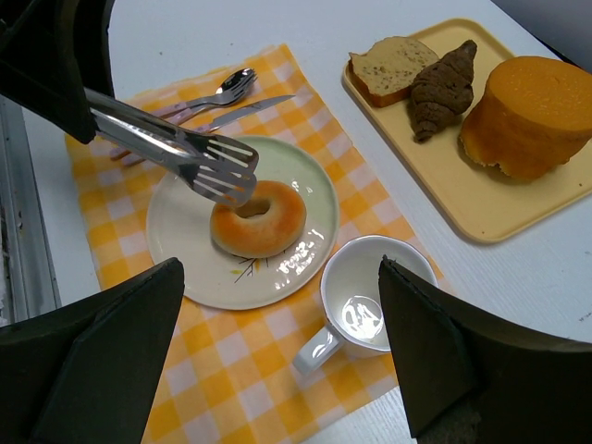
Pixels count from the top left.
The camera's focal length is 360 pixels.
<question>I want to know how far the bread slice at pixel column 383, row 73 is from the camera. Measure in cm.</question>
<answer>~46 cm</answer>
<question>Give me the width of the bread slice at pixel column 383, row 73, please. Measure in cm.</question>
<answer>~12 cm</answer>
